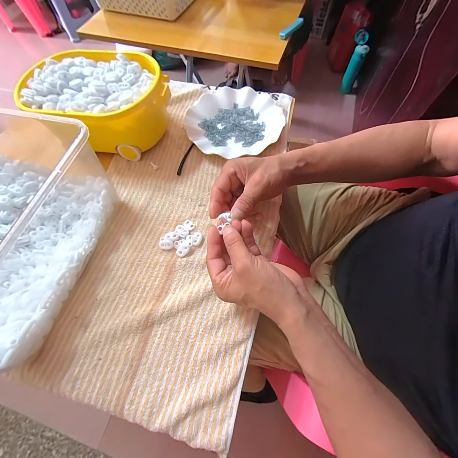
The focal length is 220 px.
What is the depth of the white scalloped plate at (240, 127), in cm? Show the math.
Opposite edges: (183, 122), (285, 122)
Real size ≈ 20.3 cm
Size in pixels = 285 − 183 = 102 px
Distance = focal length × real size ÷ size in pixels = 220 × 20.3 ÷ 102 = 43.8 cm
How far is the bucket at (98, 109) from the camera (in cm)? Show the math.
Opposite edges: (13, 96), (171, 96)
Real size ≈ 28.9 cm
Size in pixels = 171 − 13 = 158 px
Distance = focal length × real size ÷ size in pixels = 220 × 28.9 ÷ 158 = 40.2 cm
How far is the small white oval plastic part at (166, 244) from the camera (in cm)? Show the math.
Opposite edges: (158, 244), (173, 244)
Real size ≈ 2.3 cm
Size in pixels = 173 − 158 = 15 px
Distance = focal length × real size ÷ size in pixels = 220 × 2.3 ÷ 15 = 33.7 cm
